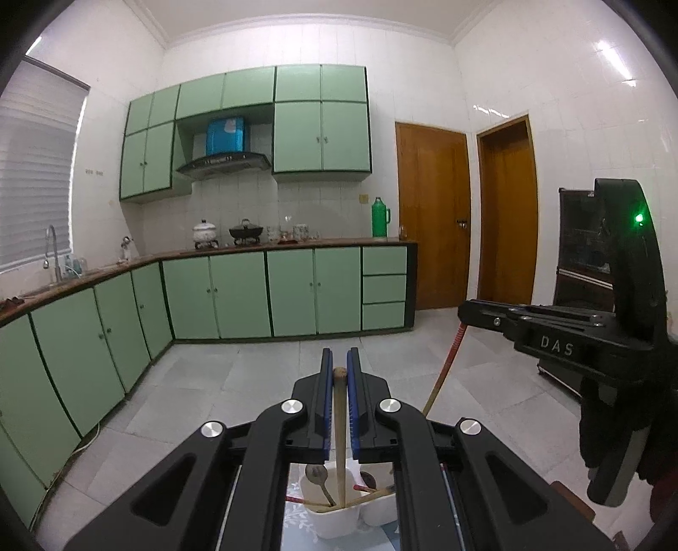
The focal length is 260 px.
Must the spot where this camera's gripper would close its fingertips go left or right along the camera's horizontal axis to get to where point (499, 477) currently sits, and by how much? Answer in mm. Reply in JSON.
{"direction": "right", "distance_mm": 46}

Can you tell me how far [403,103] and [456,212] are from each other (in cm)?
133.8

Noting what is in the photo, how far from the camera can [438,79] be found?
7.033 ft

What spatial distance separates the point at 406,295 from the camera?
2120mm

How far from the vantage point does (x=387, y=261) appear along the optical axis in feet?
6.645

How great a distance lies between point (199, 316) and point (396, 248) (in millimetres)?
1716

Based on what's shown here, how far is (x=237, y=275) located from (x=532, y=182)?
8.777 feet

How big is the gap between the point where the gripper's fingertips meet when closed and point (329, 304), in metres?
1.934

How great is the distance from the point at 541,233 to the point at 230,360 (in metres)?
2.697

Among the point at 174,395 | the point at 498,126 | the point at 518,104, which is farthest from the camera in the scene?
the point at 498,126

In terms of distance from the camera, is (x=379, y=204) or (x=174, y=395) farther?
(x=379, y=204)

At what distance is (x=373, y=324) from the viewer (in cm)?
215.1

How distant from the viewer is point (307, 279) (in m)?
1.988

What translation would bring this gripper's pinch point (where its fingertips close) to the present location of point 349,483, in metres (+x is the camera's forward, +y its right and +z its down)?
(0.129, 0.013, 0.210)

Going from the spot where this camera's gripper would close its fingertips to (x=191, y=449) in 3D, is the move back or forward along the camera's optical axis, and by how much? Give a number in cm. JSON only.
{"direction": "back", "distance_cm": 7.6}

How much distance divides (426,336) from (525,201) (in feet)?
5.230

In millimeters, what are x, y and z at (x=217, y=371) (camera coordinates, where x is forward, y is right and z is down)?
(1595, -843, 577)

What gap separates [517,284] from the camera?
213.8 centimetres

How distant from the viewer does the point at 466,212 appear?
2590 mm

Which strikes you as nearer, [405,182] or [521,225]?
[521,225]

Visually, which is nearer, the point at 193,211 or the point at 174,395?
the point at 174,395

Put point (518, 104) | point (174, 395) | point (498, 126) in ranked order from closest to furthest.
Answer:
point (174, 395) < point (518, 104) < point (498, 126)

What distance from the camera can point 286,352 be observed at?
6.268 ft

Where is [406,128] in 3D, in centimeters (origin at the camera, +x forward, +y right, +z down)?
(227.5, 70.0, -167.0)

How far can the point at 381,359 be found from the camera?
178.4 centimetres

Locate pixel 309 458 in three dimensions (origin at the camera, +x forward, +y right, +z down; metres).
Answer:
(0.067, -0.009, 0.052)

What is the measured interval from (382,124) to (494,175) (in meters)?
1.351
